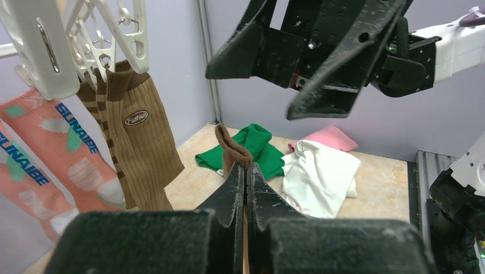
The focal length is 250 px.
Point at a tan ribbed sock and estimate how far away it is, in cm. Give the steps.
Pixel: (138, 127)
Opposite edges: (115, 148), (170, 129)
Size in pixels = √((170 − 115)² + (148 − 129)²) = 58 px
Real size ≈ 6.7 cm
Distance from the camera = focal length × real size / size in pixels = 250 × 6.7 / 58 = 28.9 cm
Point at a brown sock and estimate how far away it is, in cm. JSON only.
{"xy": [236, 153], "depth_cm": 14.7}
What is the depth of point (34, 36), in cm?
9.6
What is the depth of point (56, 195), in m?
0.370
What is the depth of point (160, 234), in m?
0.032
